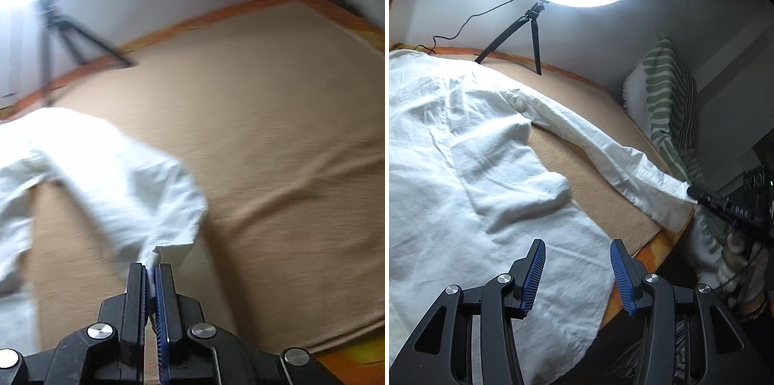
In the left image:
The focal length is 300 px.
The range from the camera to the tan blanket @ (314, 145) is 24.8 cm.
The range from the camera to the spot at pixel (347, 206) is 20.2 cm.
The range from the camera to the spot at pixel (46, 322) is 21.0 cm.
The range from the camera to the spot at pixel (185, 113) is 34.0 cm.
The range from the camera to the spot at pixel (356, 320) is 14.7 cm.
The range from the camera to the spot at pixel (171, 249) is 15.4 cm.
